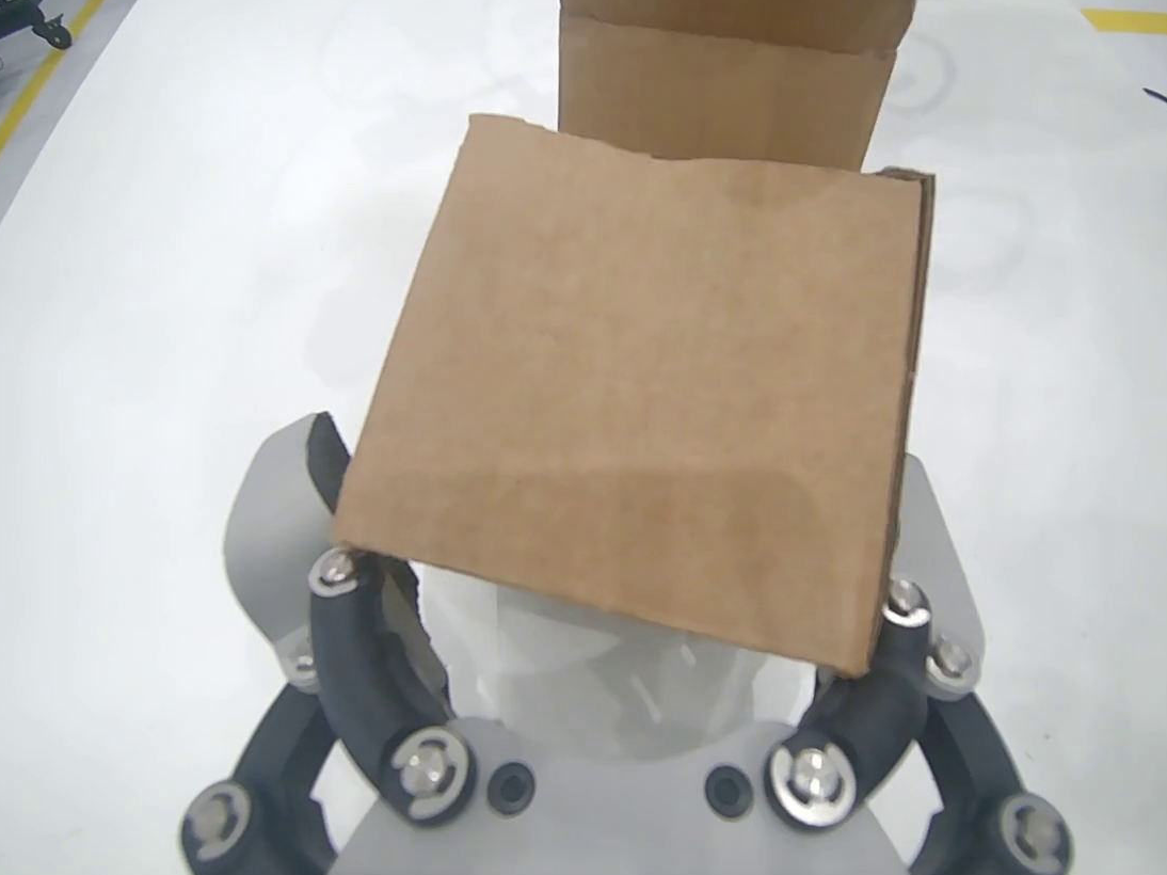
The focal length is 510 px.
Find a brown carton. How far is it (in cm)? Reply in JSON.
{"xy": [641, 396], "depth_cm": 8.2}
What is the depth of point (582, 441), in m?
0.078
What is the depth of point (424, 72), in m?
0.254
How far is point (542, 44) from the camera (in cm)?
25.8
